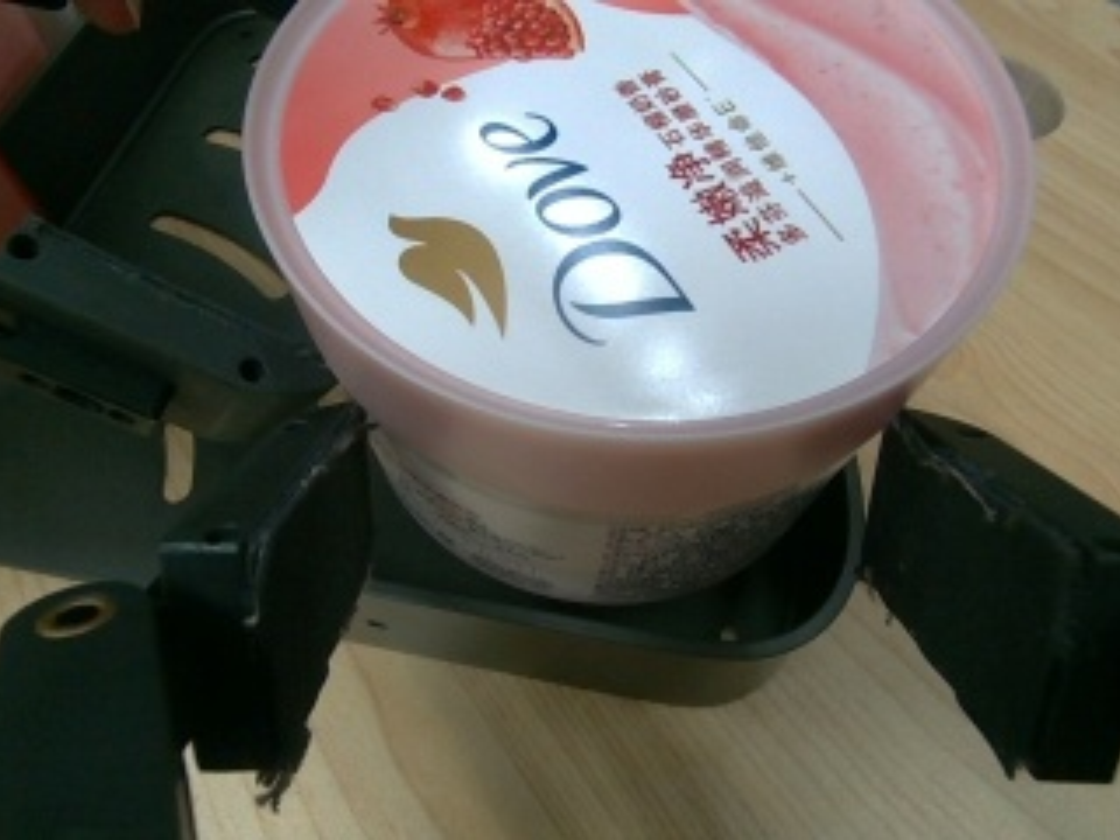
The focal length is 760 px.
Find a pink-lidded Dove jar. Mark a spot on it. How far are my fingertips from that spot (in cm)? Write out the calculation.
Where the fingertips would meet: pixel (604, 463), depth ≈ 11.2 cm
Pink-lidded Dove jar: pixel (645, 218), depth ≈ 7.5 cm
Forward = object depth − fingertip depth = 7.5 − 11.2 = -3.7 cm
Right of the fingertips ≈ 0.1 cm
Down from the fingertips ≈ -2.6 cm
Total distance = √(forward² + right² + down²) = √((-3.7)² + 0.1² + (-2.6)²) = 4.5 cm
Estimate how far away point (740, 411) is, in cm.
6.6
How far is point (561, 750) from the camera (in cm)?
15.7
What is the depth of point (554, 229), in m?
0.07
